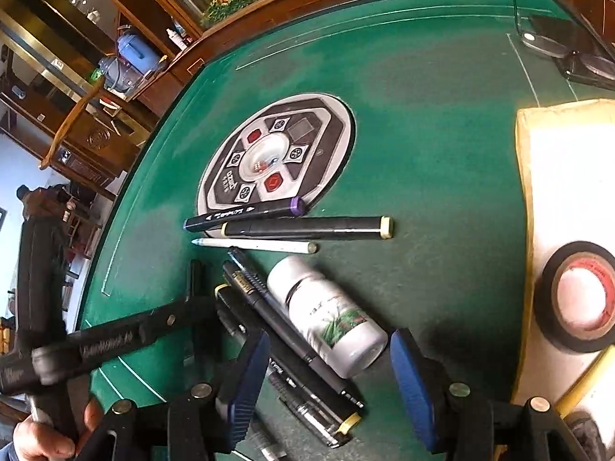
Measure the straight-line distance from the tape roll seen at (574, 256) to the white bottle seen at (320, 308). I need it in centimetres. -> 14.8 centimetres
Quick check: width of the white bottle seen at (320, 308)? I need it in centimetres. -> 3.3 centimetres
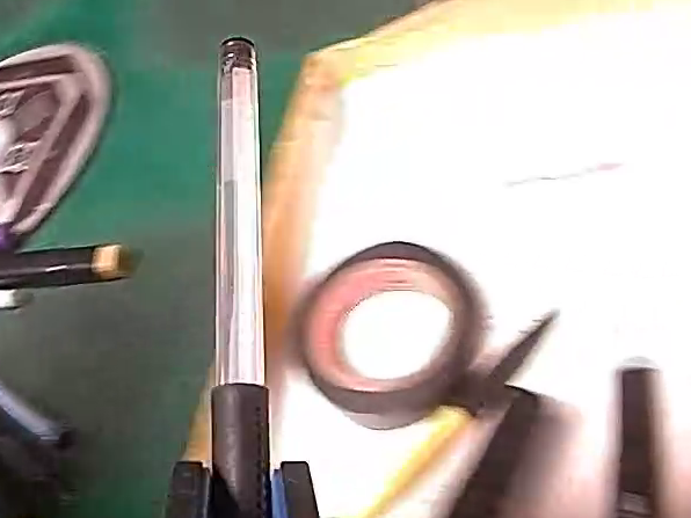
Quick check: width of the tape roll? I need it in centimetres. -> 5.9 centimetres
